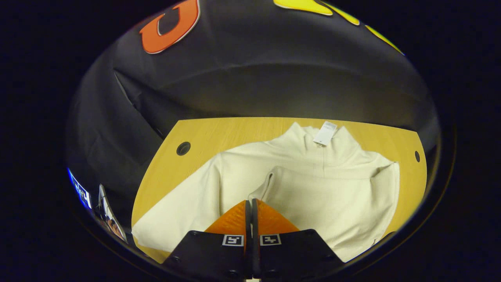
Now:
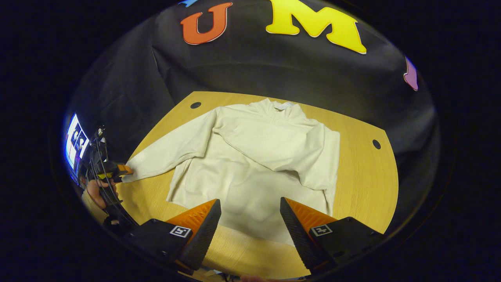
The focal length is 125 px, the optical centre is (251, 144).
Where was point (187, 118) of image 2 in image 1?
[177, 173]
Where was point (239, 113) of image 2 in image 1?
[260, 165]
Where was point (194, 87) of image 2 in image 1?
[178, 114]
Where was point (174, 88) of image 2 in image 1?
[155, 118]
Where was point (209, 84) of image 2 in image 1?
[196, 108]
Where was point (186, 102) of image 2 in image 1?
[171, 142]
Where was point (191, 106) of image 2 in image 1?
[177, 151]
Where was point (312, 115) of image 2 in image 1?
[365, 142]
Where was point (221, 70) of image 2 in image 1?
[208, 83]
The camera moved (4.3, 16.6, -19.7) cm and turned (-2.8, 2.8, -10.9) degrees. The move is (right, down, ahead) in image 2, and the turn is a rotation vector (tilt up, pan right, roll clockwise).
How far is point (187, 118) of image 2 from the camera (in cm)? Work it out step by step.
Same point in image 1: (177, 173)
Lens distortion: too large to triangulate
Estimated depth ≈ 48.0 cm
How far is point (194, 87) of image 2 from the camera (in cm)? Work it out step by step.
Same point in image 1: (178, 114)
Lens distortion: too large to triangulate
Estimated depth ≈ 62.9 cm
